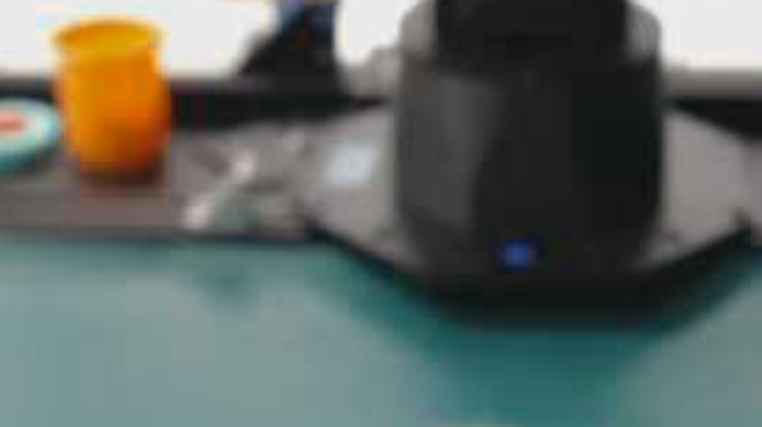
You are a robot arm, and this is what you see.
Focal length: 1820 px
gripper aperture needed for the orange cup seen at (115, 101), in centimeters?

5.1 centimeters.

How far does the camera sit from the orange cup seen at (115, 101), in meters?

0.854 meters.

